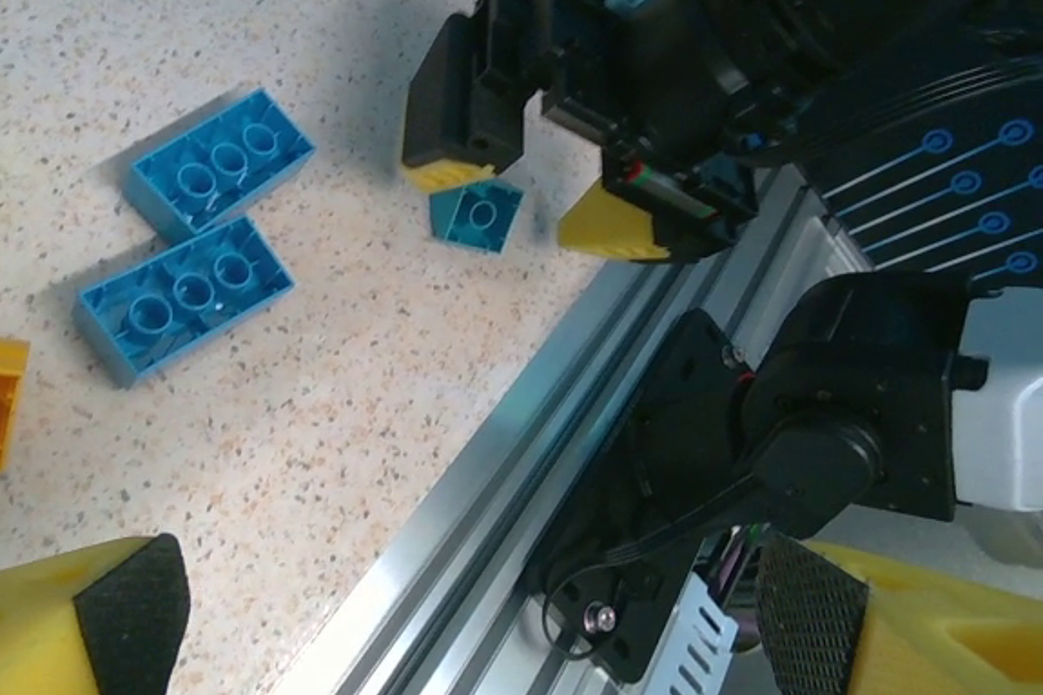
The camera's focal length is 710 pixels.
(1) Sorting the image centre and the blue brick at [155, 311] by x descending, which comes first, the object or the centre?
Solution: The centre
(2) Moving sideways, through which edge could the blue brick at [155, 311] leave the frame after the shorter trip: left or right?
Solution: Left
